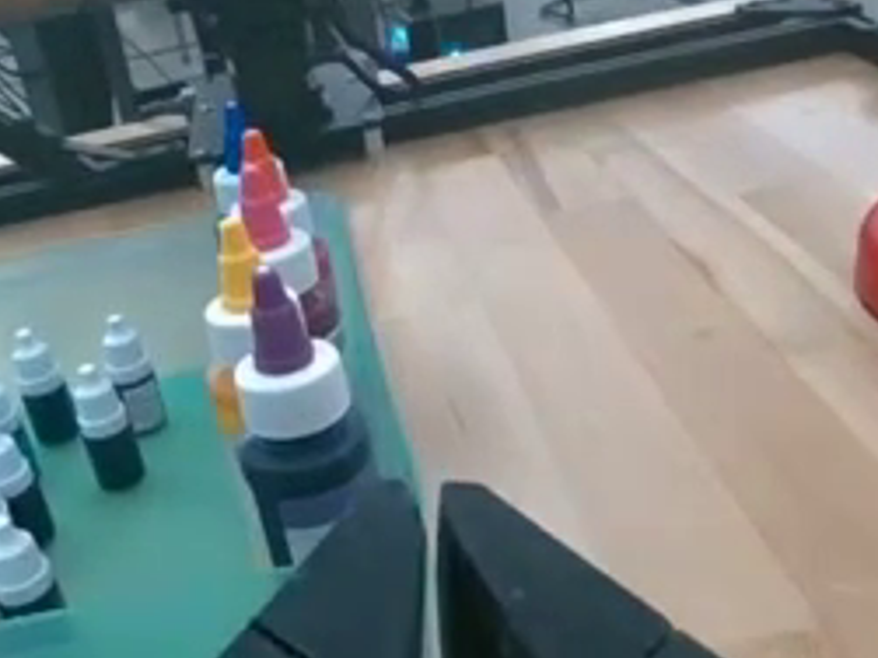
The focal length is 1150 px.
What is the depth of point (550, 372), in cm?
44.4
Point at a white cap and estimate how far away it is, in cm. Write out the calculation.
Pixel: (295, 404)
Edges: (239, 406), (344, 380)
Size in pixels = √((344 − 239)² + (406 − 380)²) = 108 px
Real size ≈ 2.6 cm
Depth = focal length × real size ÷ size in pixels = 1150 × 2.6 ÷ 108 = 27.7 cm
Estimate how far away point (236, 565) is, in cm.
37.1
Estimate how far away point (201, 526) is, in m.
0.397
